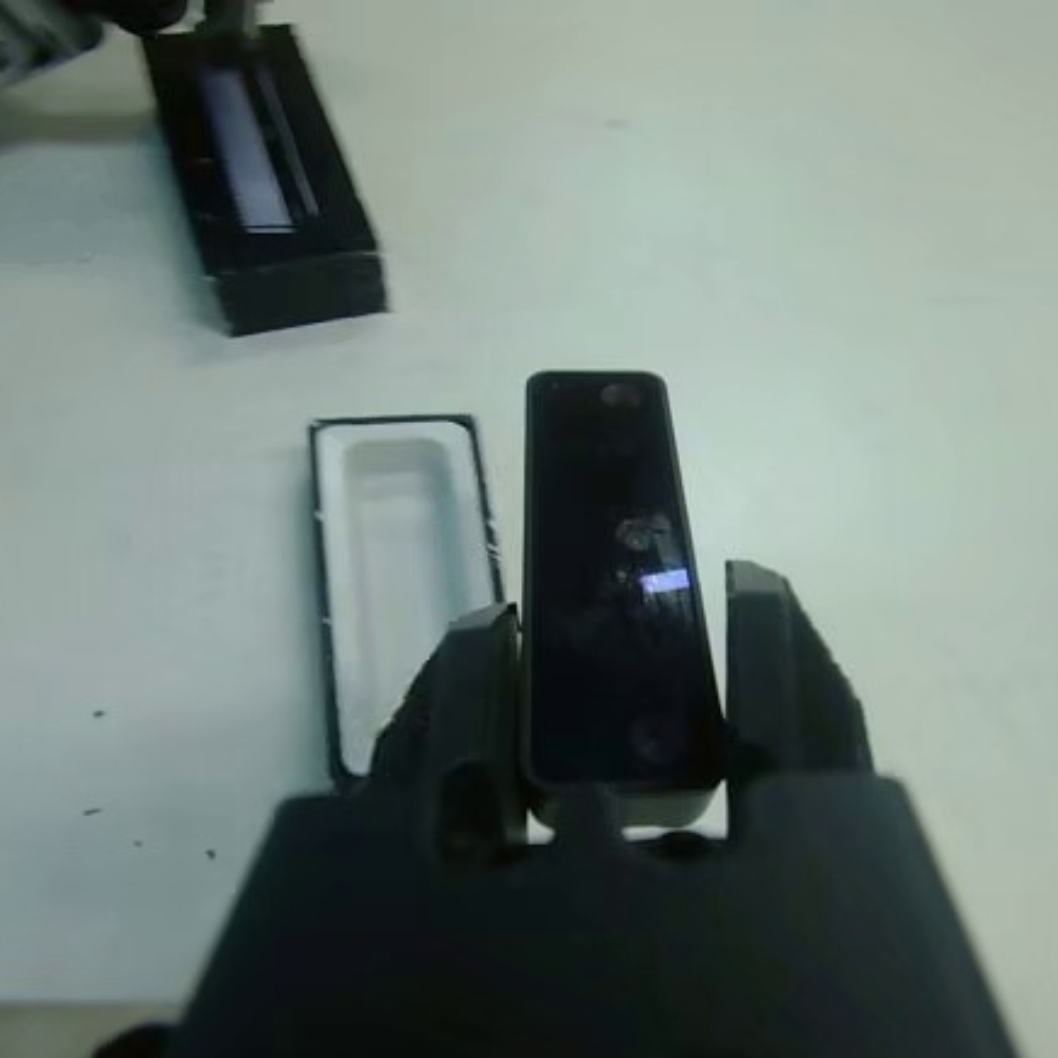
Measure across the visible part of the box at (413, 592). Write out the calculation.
Actual span ≈ 4.7 cm
Edge pixels: (320, 599), (500, 587)
Span in pixels = √((500 − 320)² + (599 − 587)²) = 180 px
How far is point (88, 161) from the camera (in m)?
0.250
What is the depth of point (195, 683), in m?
0.197
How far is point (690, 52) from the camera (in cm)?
33.3
